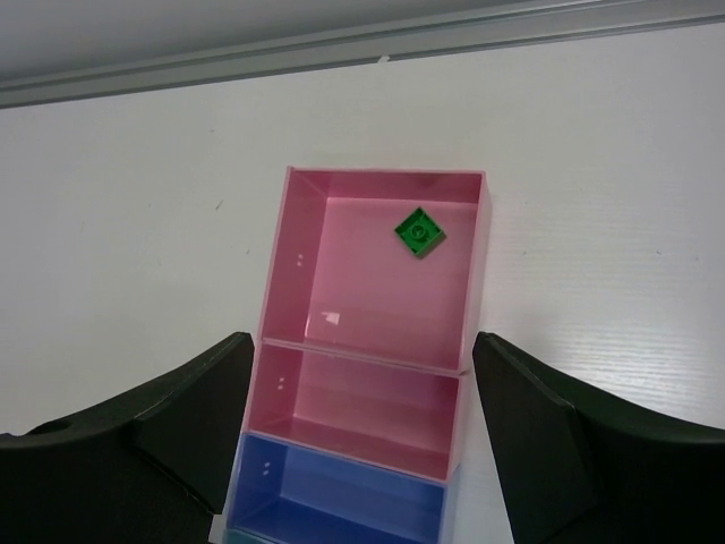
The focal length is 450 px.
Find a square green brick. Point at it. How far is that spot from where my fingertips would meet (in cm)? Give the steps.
Where the fingertips would meet: pixel (362, 342), depth ~ 14.9 cm
Square green brick: pixel (419, 231), depth ~ 39.7 cm
Ahead = object depth - fingertip depth = 39.7 - 14.9 = 24.8 cm
Right of the fingertips ~ 4.6 cm
Down from the fingertips ~ -6.2 cm
Straight-line distance = sqrt(ahead**2 + right**2 + down**2) = sqrt(24.8**2 + 4.6**2 + (-6.2)**2) = 26.0 cm
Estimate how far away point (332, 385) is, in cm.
41.2
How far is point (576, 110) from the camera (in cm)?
38.1
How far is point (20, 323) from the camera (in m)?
0.566
